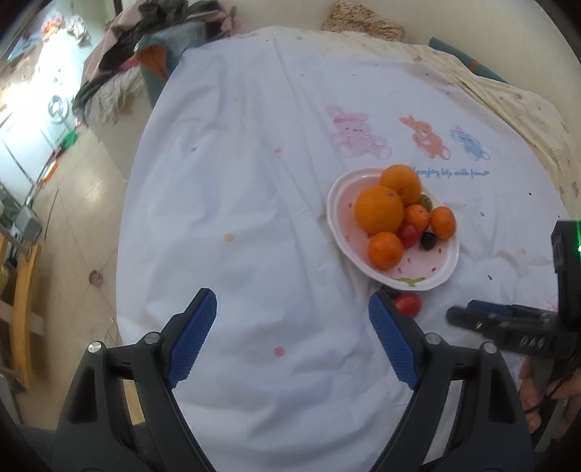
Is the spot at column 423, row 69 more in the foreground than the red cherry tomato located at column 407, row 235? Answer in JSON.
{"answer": false}
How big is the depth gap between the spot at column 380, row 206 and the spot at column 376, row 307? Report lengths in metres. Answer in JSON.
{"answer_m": 0.140}
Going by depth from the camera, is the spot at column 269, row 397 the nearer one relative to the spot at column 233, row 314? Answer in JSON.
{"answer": true}
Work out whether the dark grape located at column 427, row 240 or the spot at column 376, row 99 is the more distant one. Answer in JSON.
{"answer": "spot at column 376, row 99"}
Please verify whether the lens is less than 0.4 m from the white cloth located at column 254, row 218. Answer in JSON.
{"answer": true}
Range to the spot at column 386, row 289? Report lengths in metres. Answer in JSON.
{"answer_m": 0.230}
